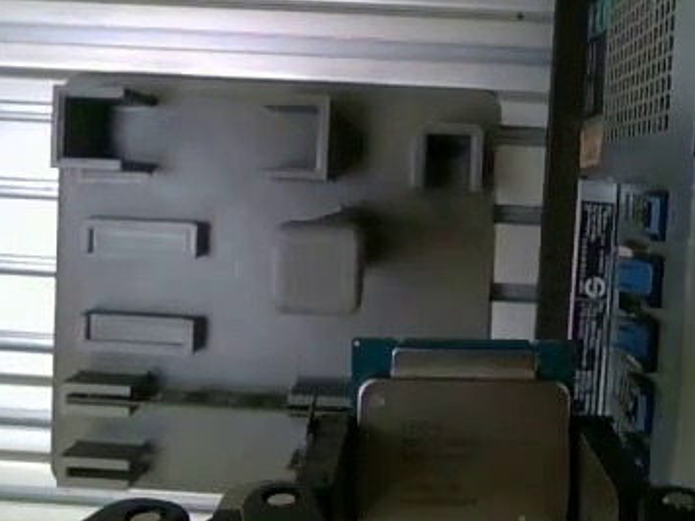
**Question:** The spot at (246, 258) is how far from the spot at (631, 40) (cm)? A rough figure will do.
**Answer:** 21 centimetres

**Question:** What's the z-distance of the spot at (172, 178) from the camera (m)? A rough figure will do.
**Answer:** 0.39 metres

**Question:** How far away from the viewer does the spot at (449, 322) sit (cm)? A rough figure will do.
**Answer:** 38 centimetres

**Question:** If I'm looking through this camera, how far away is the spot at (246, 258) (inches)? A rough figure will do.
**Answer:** 15 inches

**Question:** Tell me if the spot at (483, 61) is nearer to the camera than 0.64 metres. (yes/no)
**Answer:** yes

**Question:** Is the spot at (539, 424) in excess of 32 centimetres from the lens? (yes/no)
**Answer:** no

